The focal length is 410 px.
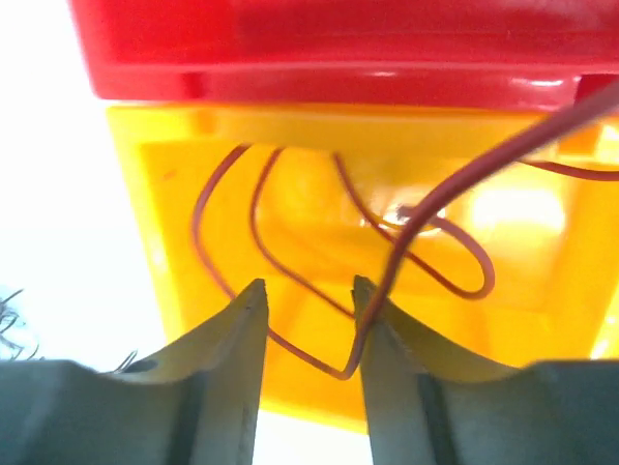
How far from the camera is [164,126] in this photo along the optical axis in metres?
0.12

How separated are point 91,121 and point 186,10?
11.4 centimetres

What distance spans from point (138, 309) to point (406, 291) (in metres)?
0.19

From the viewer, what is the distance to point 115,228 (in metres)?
0.25

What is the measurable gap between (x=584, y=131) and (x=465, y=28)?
0.257ft

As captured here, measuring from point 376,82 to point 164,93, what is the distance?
5.8 cm

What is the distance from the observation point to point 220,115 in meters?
0.11

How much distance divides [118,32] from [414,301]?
0.17m

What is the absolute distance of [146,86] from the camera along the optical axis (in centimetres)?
11.1

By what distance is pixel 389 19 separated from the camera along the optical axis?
15.2 centimetres

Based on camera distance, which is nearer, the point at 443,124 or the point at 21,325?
the point at 443,124

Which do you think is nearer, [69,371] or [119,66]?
[69,371]

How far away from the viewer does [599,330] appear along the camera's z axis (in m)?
0.15

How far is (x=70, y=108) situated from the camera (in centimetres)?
21.8

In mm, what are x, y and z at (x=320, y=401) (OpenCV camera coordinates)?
(4, 66, 157)

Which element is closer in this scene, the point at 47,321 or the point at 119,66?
the point at 119,66

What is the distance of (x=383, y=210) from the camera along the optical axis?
0.19 metres

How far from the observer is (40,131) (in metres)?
0.23

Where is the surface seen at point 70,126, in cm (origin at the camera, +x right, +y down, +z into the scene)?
(-13.2, -5.8, 22.4)

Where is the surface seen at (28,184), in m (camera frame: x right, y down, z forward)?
(-0.178, -0.030, 0.256)

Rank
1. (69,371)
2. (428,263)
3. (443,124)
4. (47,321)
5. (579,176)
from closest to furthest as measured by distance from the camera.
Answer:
(69,371) → (443,124) → (579,176) → (428,263) → (47,321)

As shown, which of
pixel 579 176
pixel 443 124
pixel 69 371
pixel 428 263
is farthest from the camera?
pixel 428 263

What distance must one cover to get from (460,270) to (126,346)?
0.822 feet
